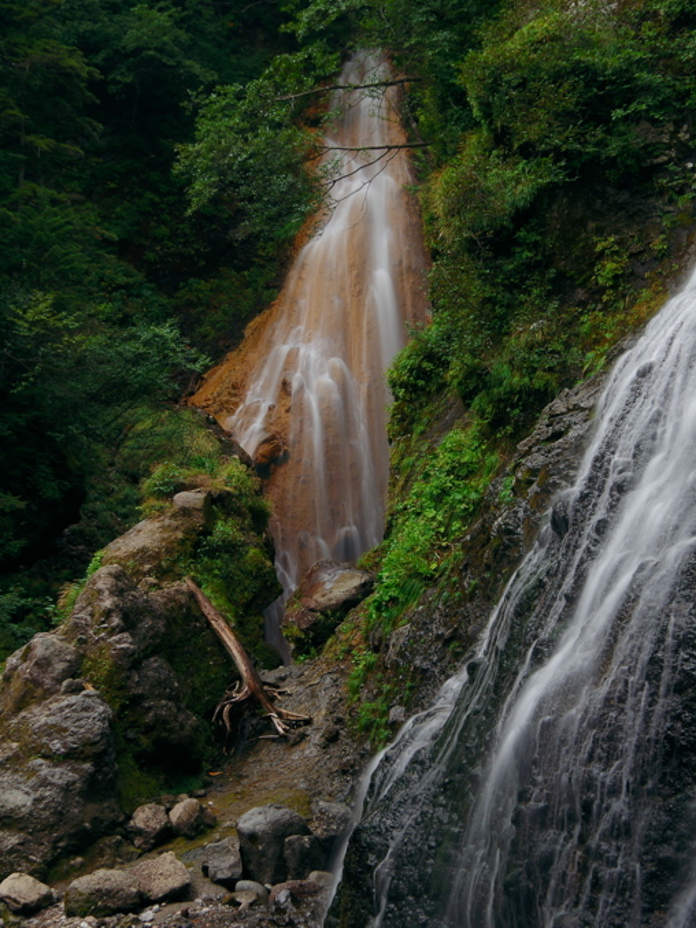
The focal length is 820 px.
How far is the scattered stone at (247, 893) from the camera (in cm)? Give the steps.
Edges: (231, 893), (269, 893)
Physical size ≈ 28.6 cm
Size in the image = 269 - 231 = 38 px
Depth = focal length × physical size / size in the image = 820 × 28.6 / 38 = 617.2 cm
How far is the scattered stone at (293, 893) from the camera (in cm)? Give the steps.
Edges: (272, 903), (321, 886)
Physical size ≈ 39.1 cm
Size in the image = √((321 - 272)² + (903 - 886)²) = 52 px
Depth = focal length × physical size / size in the image = 820 × 39.1 / 52 = 616.6 cm
